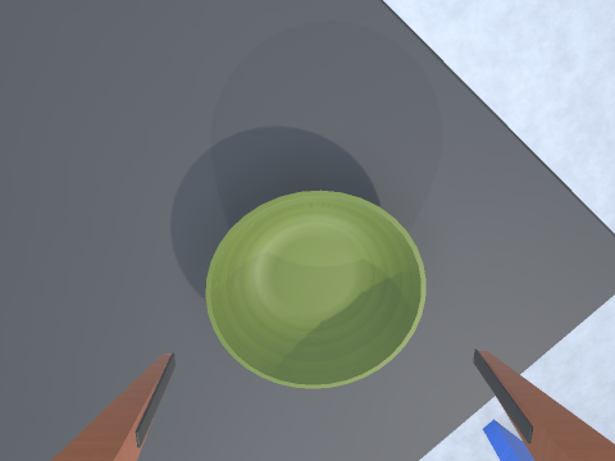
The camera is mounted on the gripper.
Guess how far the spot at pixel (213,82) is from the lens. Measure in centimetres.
About 25.9 cm
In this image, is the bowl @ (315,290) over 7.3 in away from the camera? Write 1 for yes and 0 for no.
1
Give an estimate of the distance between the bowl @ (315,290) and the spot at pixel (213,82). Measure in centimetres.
About 14.7 cm
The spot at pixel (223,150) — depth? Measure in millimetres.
About 272 mm
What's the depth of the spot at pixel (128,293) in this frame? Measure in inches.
About 11.8 in
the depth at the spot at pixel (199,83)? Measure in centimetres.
About 25.9 cm
